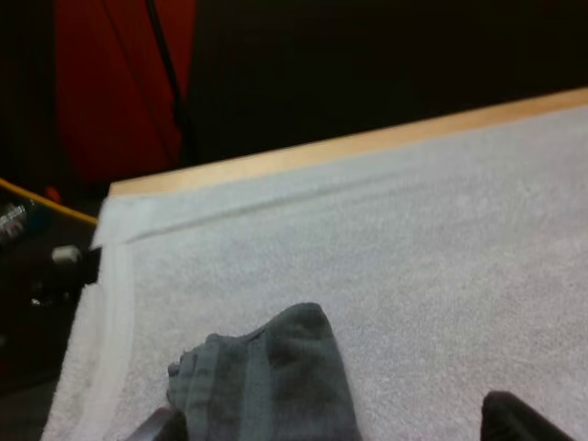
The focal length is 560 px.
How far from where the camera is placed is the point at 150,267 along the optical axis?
61.5 cm

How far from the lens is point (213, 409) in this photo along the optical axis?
16.74 inches

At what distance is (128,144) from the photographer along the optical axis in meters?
1.307

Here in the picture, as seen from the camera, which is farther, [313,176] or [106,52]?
[106,52]

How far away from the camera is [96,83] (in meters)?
1.204

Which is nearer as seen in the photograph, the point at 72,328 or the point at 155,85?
the point at 72,328

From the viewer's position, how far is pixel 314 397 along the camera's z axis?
0.430 m

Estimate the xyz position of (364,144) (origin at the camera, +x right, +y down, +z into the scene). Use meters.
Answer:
(0.076, -0.113, 0.738)

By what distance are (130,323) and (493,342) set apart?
0.341 meters

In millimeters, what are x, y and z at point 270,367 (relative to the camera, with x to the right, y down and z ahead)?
(-29, 110, 450)

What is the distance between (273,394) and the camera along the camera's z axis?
0.431 meters

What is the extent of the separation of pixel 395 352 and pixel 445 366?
0.043 meters

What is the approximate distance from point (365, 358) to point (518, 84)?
85.4 centimetres

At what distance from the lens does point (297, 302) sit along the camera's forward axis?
1.787 feet

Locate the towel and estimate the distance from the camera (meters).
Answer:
(267, 385), 0.438 meters

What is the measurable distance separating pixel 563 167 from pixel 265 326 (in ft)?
1.301

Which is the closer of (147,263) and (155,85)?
(147,263)

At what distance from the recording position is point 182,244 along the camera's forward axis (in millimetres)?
637
